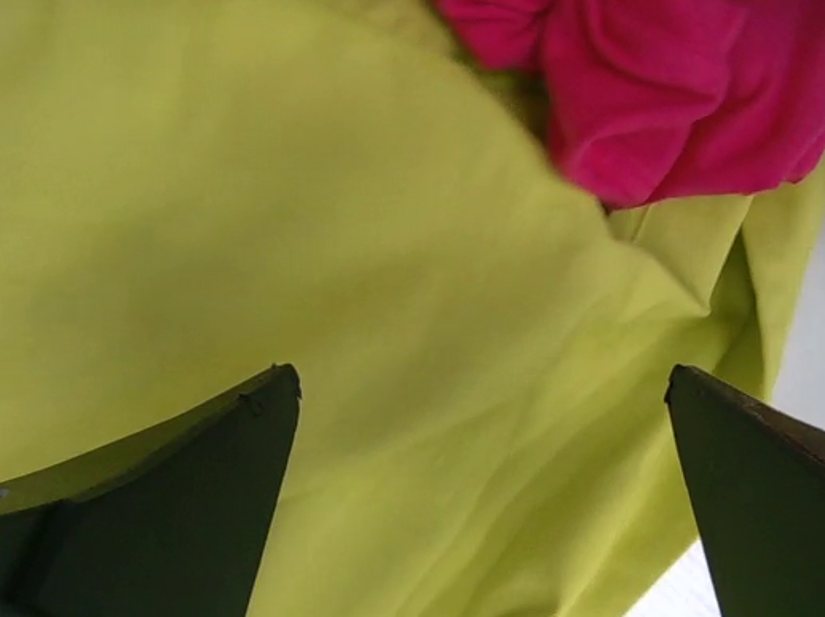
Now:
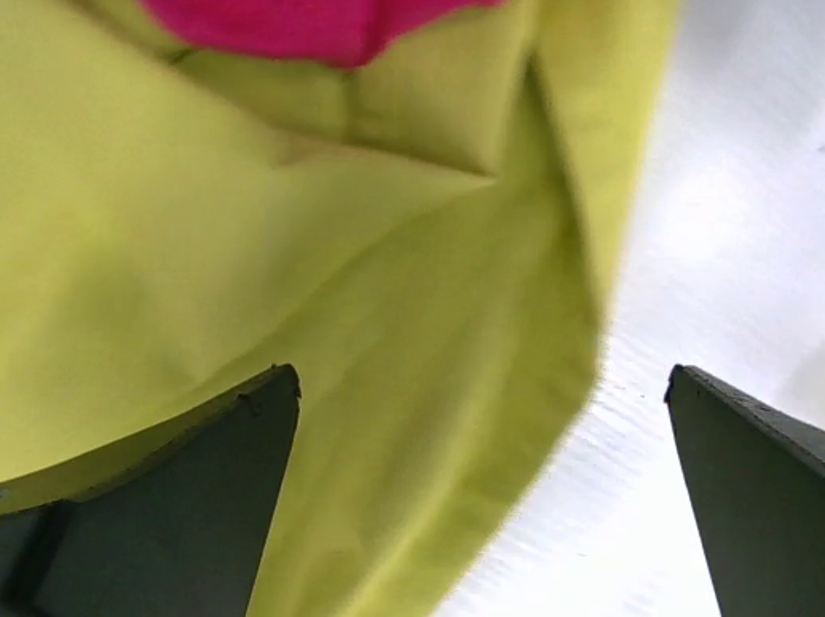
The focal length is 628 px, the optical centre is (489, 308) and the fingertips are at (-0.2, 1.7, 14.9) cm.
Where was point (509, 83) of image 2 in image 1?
[728, 246]
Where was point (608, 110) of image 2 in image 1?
[786, 279]
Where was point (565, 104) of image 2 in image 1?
[759, 270]
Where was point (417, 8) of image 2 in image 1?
[696, 185]
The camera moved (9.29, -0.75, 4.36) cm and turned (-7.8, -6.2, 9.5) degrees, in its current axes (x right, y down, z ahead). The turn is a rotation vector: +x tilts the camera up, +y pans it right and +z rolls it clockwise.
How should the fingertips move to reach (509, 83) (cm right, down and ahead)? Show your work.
In image 1: (728, 246)
Lens distortion: small
Corrected for the turn = (728, 246) rotated by (7.8, 6.2, -9.5) degrees = (795, 105)
Parallax in x = 795 - 509 = 286 px
Pixels from centre = 795 - 489 = 306 px
Depth = (focal length * move right - pixels from centre * move ahead) / parallax = (628 * 9.29 - 306 * 4.36) / 286 = (5834.12 - 1334.16) / 286 = 4499.96 / 286 = 15.7 cm
Right of the camera = (x - centre x) * depth / focal length = (509 - 489) * 15.7 / 628 = 0.5 cm
Down from the camera = (y - centre y) * depth / focal length = (83 - 308) * 15.7 / 628 = -5.6 cm
From the fingertips = (right, down, depth) - fingertips = (0.5, -5.6, 15.7) - (-0.2, 1.7, 14.9) = (0.7, -7.3, 0.8) cm
Would the fingertips close on that exact spot? no
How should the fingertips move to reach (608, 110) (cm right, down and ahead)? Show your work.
In image 1: (786, 279)
Lens distortion: small
Corrected for the turn = (786, 279) rotated by (7.8, 6.2, -9.5) degrees = (864, 129)
Parallax in x = 864 - 608 = 256 px
Pixels from centre = 864 - 489 = 375 px
Depth = (focal length * move right - pixels from centre * move ahead) / parallax = (628 * 9.29 - 375 * 4.36) / 256 = (5834.12 - 1635) / 256 = 4199.12 / 256 = 16.4 cm
Right of the camera = (x - centre x) * depth / focal length = (608 - 489) * 16.4 / 628 = 3.1 cm
Down from the camera = (y - centre y) * depth / focal length = (110 - 308) * 16.4 / 628 = -5.2 cm
From the fingertips = (right, down, depth) - fingertips = (3.1, -5.2, 16.4) - (-0.2, 1.7, 14.9) = (3.3, -6.9, 1.5) cm
Would the fingertips close on that exact spot? no
